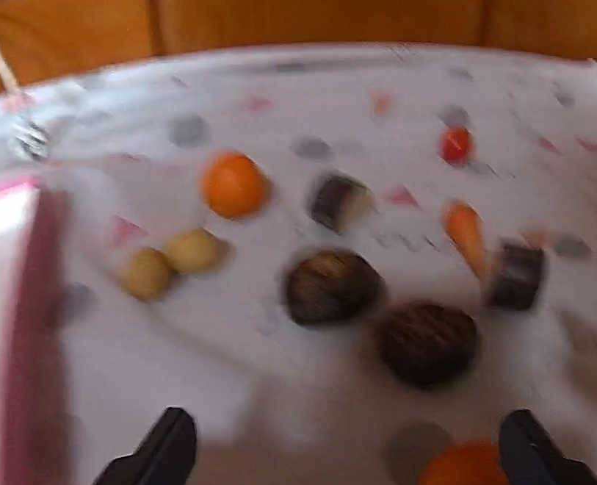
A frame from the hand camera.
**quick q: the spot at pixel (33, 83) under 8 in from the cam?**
no

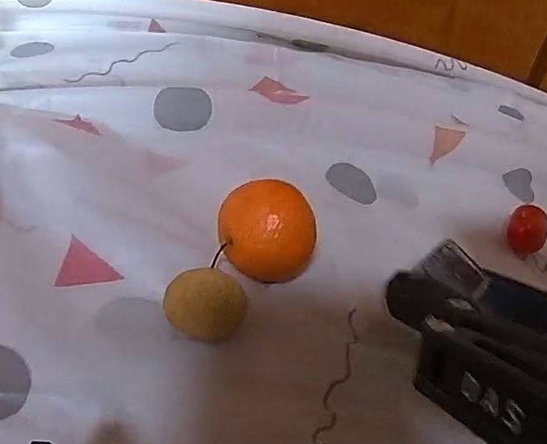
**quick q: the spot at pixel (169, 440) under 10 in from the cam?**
yes

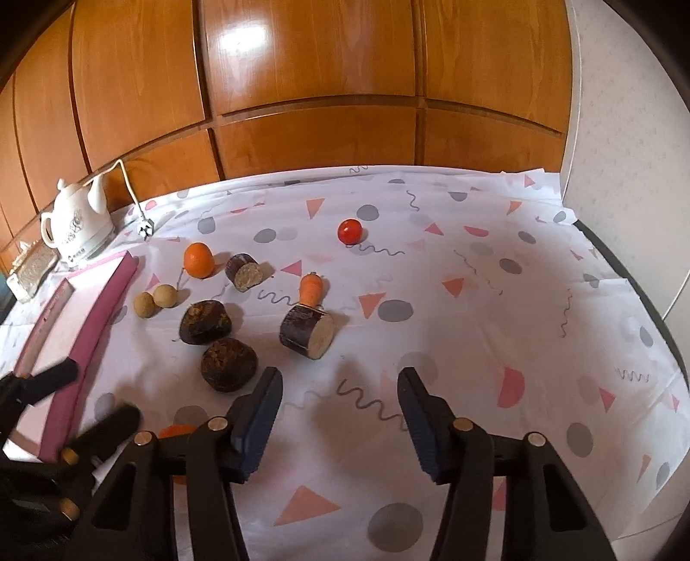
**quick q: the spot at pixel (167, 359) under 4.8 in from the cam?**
no

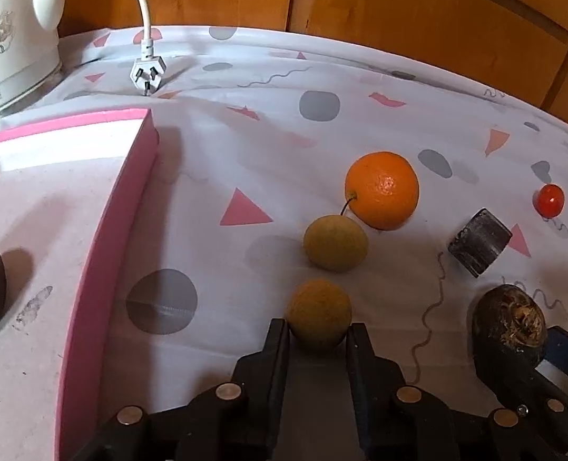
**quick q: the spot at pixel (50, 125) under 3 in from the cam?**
no

